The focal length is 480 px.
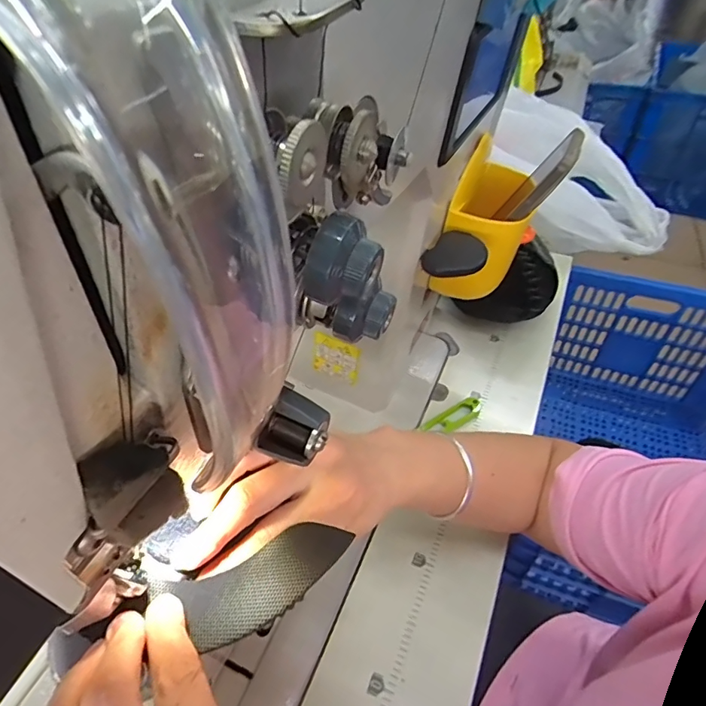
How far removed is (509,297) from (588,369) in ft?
2.26

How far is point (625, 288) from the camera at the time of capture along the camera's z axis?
0.93m

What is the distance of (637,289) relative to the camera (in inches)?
36.38

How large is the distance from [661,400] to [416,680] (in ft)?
3.12

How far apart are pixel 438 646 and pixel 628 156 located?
2.24 meters

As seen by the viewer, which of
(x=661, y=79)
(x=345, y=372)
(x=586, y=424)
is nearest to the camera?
(x=345, y=372)

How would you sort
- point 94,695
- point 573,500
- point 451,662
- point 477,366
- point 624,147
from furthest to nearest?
1. point 624,147
2. point 477,366
3. point 451,662
4. point 573,500
5. point 94,695

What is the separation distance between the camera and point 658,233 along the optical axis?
0.67 meters

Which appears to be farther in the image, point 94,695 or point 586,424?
point 586,424

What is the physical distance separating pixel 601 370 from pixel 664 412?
0.505 feet

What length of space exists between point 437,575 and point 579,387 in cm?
84.6

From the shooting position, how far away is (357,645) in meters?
0.38

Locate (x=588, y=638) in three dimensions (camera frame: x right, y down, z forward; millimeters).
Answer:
(251, 304, 512)

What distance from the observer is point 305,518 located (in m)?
0.23

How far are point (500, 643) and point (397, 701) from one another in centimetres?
27.4

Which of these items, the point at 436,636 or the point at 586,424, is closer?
the point at 436,636

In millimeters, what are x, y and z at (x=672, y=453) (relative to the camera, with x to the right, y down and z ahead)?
(660, 208, 995)

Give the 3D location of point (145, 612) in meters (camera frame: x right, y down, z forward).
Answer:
(-0.092, 0.116, 0.215)

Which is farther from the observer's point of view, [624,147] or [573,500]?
[624,147]

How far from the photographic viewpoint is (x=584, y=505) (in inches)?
13.22

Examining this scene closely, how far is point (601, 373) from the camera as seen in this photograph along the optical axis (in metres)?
1.10

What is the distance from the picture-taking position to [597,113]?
6.084ft

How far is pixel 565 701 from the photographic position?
1.487 feet
